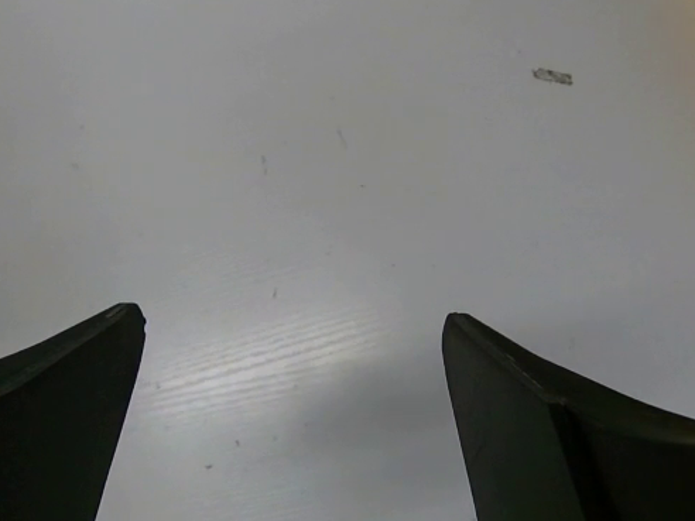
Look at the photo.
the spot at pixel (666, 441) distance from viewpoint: 62 millimeters
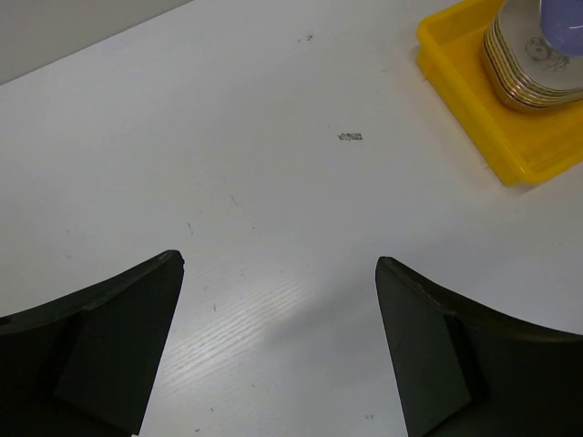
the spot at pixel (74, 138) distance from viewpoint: 476 millimeters
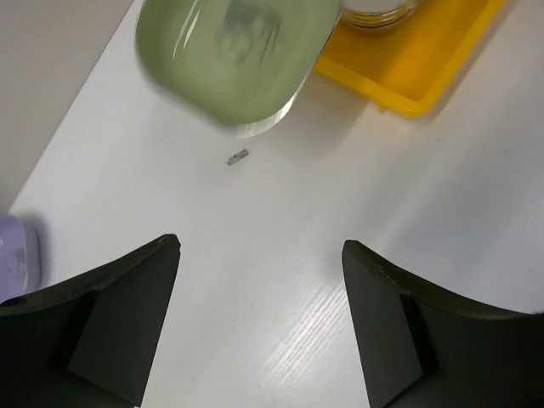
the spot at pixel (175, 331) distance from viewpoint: 417 millimeters
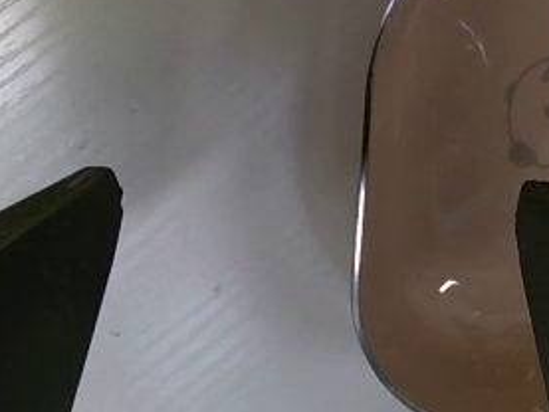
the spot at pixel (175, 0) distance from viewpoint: 187 millimeters
